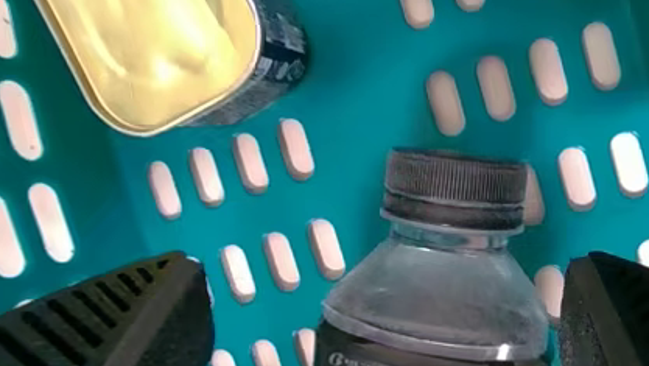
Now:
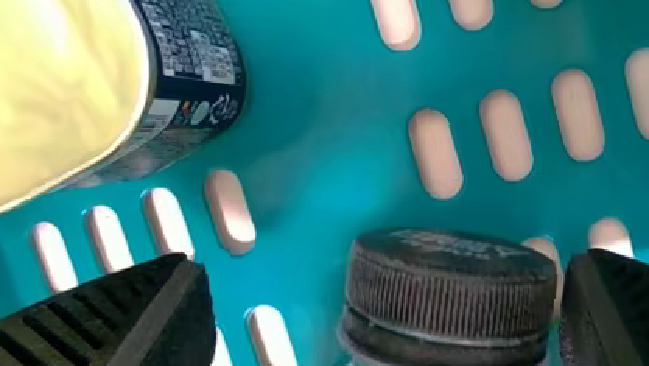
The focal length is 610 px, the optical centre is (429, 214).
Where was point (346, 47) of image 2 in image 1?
[380, 26]
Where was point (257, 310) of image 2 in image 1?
[314, 223]
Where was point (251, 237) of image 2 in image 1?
[311, 168]
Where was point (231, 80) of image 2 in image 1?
[300, 49]
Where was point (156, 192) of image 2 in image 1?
[241, 136]
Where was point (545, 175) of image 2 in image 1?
[524, 116]
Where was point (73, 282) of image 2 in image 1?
[178, 206]
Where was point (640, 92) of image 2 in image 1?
[592, 54]
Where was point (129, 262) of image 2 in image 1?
[221, 189]
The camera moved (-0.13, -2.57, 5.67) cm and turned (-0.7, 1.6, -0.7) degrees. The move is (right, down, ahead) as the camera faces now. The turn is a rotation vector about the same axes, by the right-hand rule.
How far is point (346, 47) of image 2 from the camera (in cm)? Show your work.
Match in image 1: (380, 26)
Lens distortion: small
Corrected for the turn = (380, 26) rotated by (0.7, -1.6, 0.7) degrees = (365, 17)
Parallax in y = 17 - 47 = -30 px
Pixels from centre = 17 - 214 = -197 px
Depth = (focal length * move down - pixels from centre * move ahead) / parallax = (610 * (-2.57) - (-197) * 5.67) / (-30) = (-1567.7 - (-1116.99)) / (-30) = -450.71 / (-30) = 15.0 cm
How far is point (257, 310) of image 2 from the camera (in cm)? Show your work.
Match in image 1: (314, 223)
Lens distortion: small
Corrected for the turn = (314, 223) rotated by (0.7, -1.6, 0.7) degrees = (296, 214)
Parallax in y = 214 - 310 = -96 px
Pixels from centre = 214 - 214 = 0 px
Depth = (focal length * move down - pixels from centre * move ahead) / parallax = (610 * (-2.57) - 0 * 5.67) / (-96) = (-1567.7 - 0) / (-96) = -1567.7 / (-96) = 16.3 cm
